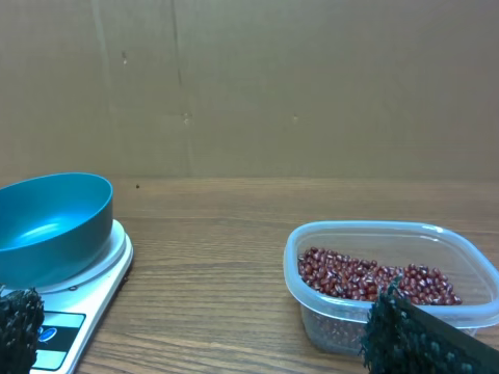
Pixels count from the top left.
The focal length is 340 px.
If the robot kept only the right half of the image, would the part of the white scale @ (76,299) still be visible?

no

If the photo were rotated 360 degrees, which side would the white scale @ (76,299) end up on, right or left?

left

To slide the light blue bowl @ (27,235) away from the centre of the photo, which side of it should you push on, right or left?

right

